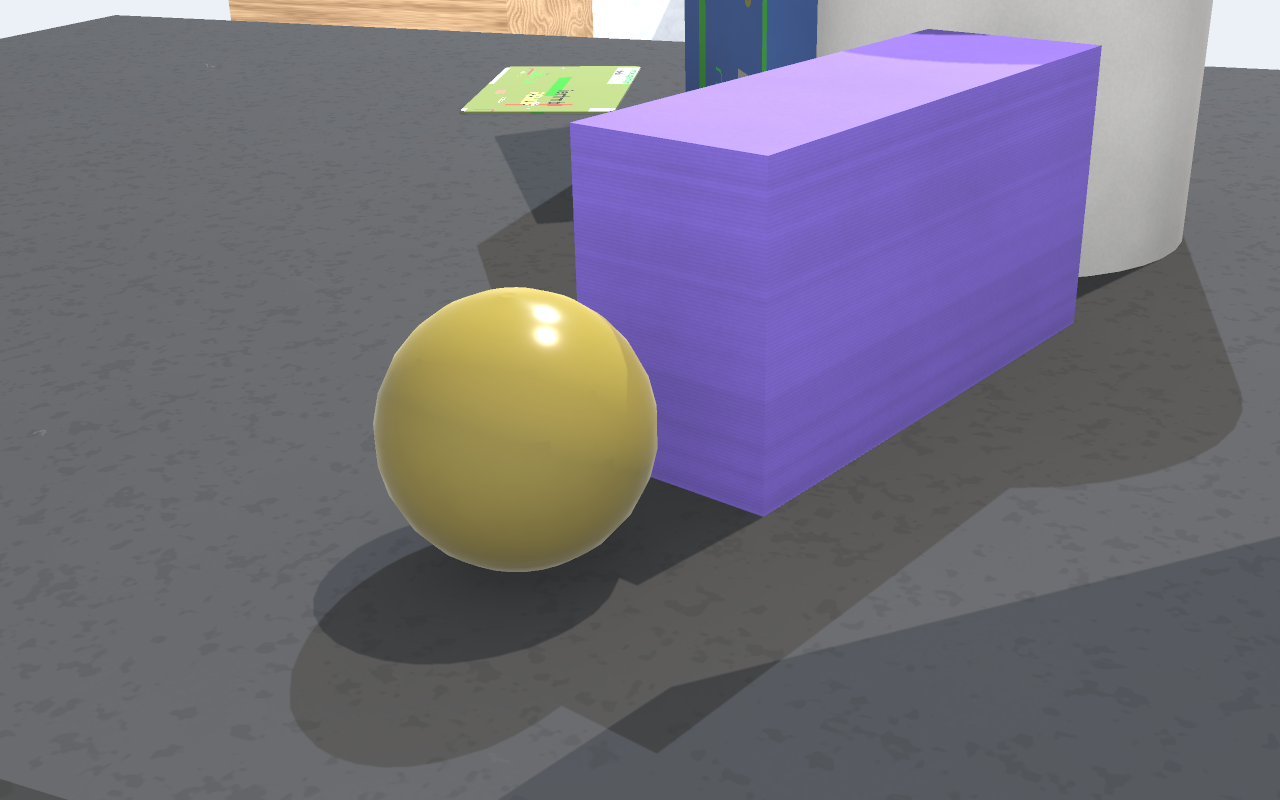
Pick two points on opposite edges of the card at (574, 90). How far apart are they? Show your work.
Real size ~ 5.4 cm
Edge pixels: (481, 90), (627, 90)
Apparent size = 627 - 481 = 146 px
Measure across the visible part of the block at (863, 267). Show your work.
Real size ~ 6.8 cm
Edge pixels: (810, 60), (905, 427)
Apparent size = sqrt((905 - 810)**2 + (427 - 60)**2) = 379 px
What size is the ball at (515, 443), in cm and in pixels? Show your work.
Real size ~ 3.8 cm
Edge pixels: (515, 287), (515, 571)
Apparent size = 571 - 287 = 284 px
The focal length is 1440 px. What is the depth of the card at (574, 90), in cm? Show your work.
Distance from the camera = focal length * real size / apparent size = 1440 * 5.4 / 146 = 53.3 cm
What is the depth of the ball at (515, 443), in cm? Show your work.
Distance from the camera = focal length * real size / apparent size = 1440 * 3.8 / 284 = 19.3 cm
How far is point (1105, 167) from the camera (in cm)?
31.3
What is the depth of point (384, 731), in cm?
17.2
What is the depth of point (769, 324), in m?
0.21
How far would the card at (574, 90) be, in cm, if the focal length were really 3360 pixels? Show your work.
Distance from the camera = focal length * real size / apparent size = 3360 * 5.4 / 146 = 124.3 cm
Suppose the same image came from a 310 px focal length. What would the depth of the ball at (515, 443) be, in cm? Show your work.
Distance from the camera = focal length * real size / apparent size = 310 * 3.8 / 284 = 4.1 cm
